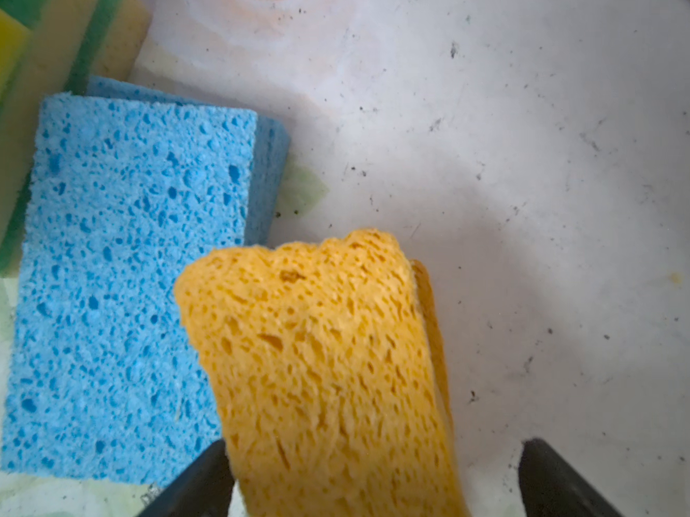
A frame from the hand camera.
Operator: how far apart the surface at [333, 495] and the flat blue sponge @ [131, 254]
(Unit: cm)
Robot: 9.7 cm
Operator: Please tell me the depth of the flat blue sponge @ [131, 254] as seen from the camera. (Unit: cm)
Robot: 12.5 cm
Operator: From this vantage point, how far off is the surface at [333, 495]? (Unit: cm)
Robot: 8.1 cm
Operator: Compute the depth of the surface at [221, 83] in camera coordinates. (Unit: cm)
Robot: 15.5 cm
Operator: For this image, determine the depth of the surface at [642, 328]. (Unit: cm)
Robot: 13.2 cm
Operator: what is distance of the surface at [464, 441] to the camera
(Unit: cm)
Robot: 13.8 cm
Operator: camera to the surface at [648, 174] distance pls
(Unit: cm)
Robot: 13.3 cm
